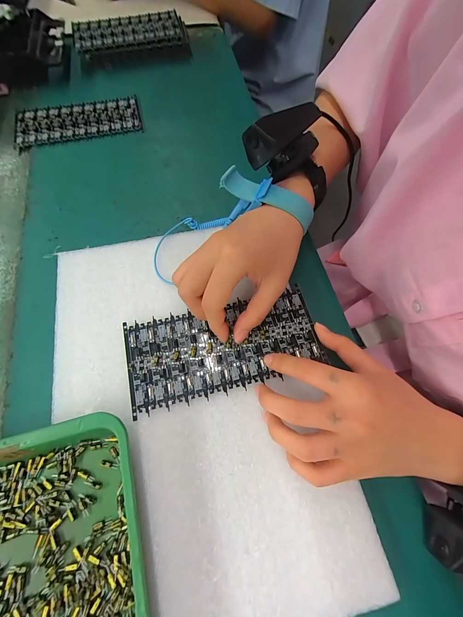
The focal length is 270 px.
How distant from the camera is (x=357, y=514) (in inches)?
7.31

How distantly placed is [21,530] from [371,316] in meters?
0.353

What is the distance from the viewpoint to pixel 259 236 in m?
0.199

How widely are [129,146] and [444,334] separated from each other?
0.404m

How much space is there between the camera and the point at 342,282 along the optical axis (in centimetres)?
35.1

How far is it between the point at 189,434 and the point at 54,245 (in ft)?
0.789

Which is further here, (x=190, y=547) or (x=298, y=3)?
(x=298, y=3)

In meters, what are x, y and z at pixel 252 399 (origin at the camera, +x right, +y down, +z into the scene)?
(0.017, 0.074, 0.217)

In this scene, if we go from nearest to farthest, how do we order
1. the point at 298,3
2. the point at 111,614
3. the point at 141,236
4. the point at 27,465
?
the point at 111,614
the point at 27,465
the point at 141,236
the point at 298,3

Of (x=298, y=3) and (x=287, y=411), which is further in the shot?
(x=298, y=3)

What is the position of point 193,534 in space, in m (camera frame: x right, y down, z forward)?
(-0.025, 0.152, 0.181)

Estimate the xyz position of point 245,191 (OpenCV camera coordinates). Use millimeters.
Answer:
(12, -100, 229)

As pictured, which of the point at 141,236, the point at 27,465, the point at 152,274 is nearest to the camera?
the point at 27,465

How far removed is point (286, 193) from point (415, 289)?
0.128 meters

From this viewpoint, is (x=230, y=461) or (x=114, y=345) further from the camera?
(x=114, y=345)

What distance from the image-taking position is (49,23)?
421 mm

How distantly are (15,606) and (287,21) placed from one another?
2.791 feet

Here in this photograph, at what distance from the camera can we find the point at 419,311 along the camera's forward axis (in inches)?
8.24

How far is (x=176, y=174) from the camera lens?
13.27 inches

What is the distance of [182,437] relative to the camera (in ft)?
0.673

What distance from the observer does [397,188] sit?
19.3 cm

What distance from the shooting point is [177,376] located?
0.727 ft

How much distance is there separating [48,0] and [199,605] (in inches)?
35.44
